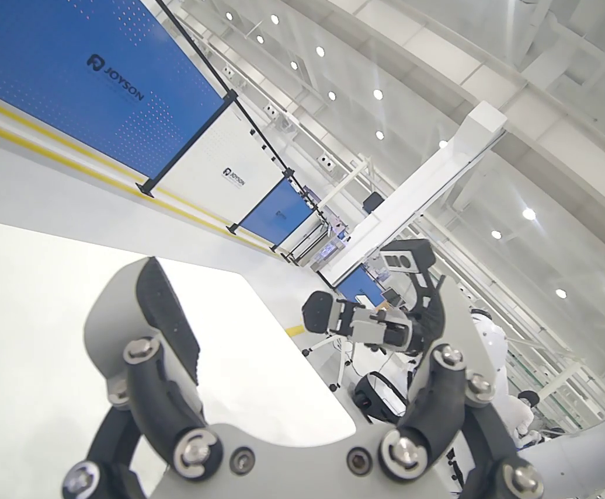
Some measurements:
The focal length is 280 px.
the table at pixel (9, 306) depth (from camera) (metres): 0.29
the spot at pixel (122, 55) camera depth (metres): 1.70
distance from camera to the spot at pixel (492, 27) (metres): 3.52
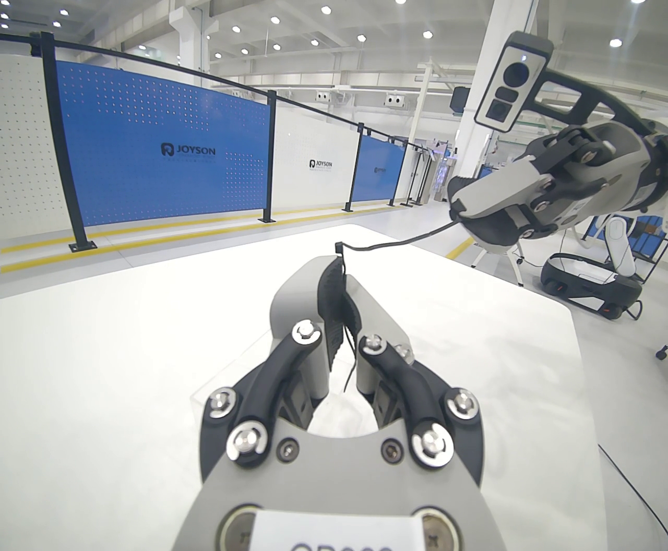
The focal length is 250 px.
the spot at pixel (120, 330) depth (from camera) (metres): 0.26
the spot at pixel (431, 333) camera depth (metres): 0.36
distance from camera to the spot at pixel (577, 474) (metres): 0.20
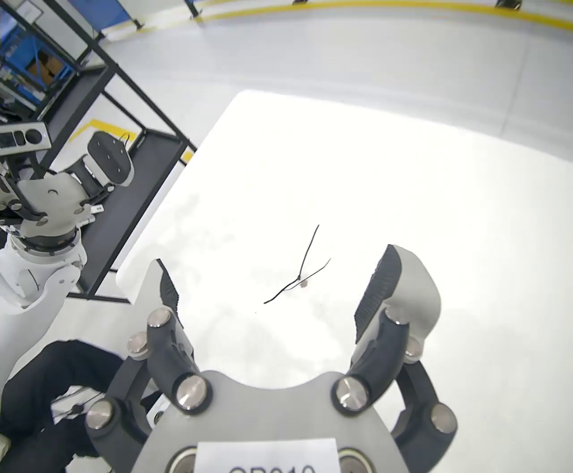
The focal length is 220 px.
the spot at pixel (410, 298) depth (from camera) (metres): 0.08
the spot at pixel (298, 100) camera depth (metres): 0.49
distance from camera to the spot at pixel (87, 302) (metres): 1.33
